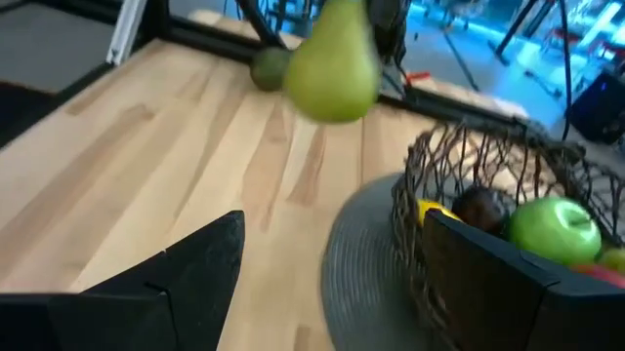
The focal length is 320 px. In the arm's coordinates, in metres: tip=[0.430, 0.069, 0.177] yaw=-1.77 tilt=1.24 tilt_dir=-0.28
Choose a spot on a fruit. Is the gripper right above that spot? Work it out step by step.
Fruit: pixel (270, 61)
Where the gripper would land: below the image
Error right in the image ~ -0.047 m
Error up in the image ~ 0.401 m
Image right, in the arm's axes = (cos(yaw), sin(yaw)) = (cos(-1.77), sin(-1.77)) = (-0.198, -0.980)
Image up, in the arm's axes = (-sin(yaw), cos(yaw)) = (0.980, -0.198)
Move = error right * image right + error up * image up = -0.047 * (-0.198, -0.980) + 0.401 * (0.980, -0.198) = (0.402, -0.033) m
Goal = tip + move = (0.430, 0.069) + (0.402, -0.033) = (0.832, 0.036) m
Length of the move = sqrt(0.402**2 + (-0.033)**2) = 0.403 m
Lined up (within 0.02 m)? 0.403 >= 0.02, so no
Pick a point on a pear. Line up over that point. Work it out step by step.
Pear: pixel (330, 83)
Where the gripper would land: below the image
Error right in the image ~ 0.006 m
Error up in the image ~ 0.141 m
Image right, in the arm's axes = (cos(yaw), sin(yaw)) = (cos(-1.77), sin(-1.77)) = (-0.198, -0.980)
Image up, in the arm's axes = (-sin(yaw), cos(yaw)) = (0.980, -0.198)
Move = error right * image right + error up * image up = 0.006 * (-0.198, -0.980) + 0.141 * (0.980, -0.198) = (0.137, -0.034) m
Goal = tip + move = (0.430, 0.069) + (0.137, -0.034) = (0.567, 0.035) m
Length of the move = sqrt(0.137**2 + (-0.034)**2) = 0.141 m
Already lined up (within 0.02 m)? 0.141 >= 0.02, so no
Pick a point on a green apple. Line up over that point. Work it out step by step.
Green apple: pixel (554, 230)
Where the gripper would land: below the image
Error right in the image ~ 0.259 m
Error up in the image ~ 0.128 m
Image right, in the arm's axes = (cos(yaw), sin(yaw)) = (cos(-1.77), sin(-1.77)) = (-0.198, -0.980)
Image up, in the arm's axes = (-sin(yaw), cos(yaw)) = (0.980, -0.198)
Move = error right * image right + error up * image up = 0.259 * (-0.198, -0.980) + 0.128 * (0.980, -0.198) = (0.074, -0.279) m
Goal = tip + move = (0.430, 0.069) + (0.074, -0.279) = (0.504, -0.210) m
Length of the move = sqrt(0.074**2 + (-0.279)**2) = 0.289 m
Already lined up (within 0.02 m)? 0.289 >= 0.02, so no
